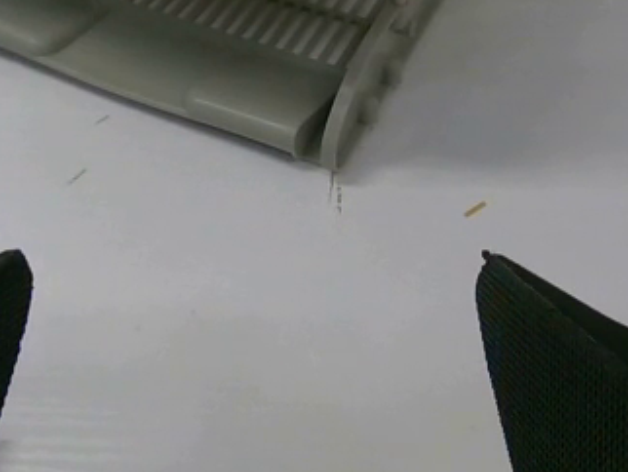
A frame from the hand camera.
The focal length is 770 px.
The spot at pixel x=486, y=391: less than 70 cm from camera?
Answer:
yes
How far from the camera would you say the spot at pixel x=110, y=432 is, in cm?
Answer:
Its depth is about 27.9 cm.
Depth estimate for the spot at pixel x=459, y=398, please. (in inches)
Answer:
Estimated at 11.4 in.
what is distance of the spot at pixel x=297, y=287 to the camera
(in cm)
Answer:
It's about 31.7 cm away.
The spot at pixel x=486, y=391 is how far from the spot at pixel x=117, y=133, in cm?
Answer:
Close to 20.5 cm.
